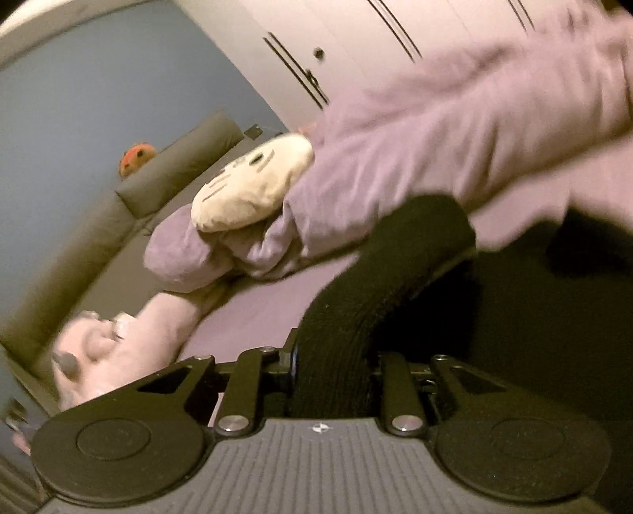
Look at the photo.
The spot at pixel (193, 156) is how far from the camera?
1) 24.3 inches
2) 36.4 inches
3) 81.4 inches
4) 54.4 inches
4
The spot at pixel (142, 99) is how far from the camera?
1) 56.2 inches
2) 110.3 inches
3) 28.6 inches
1
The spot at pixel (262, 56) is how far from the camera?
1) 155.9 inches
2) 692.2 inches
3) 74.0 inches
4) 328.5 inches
3
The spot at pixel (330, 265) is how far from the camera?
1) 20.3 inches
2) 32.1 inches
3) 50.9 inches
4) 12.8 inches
1
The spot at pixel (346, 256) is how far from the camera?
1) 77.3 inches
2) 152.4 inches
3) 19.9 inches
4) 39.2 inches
3
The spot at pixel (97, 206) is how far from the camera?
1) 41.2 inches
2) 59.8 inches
1
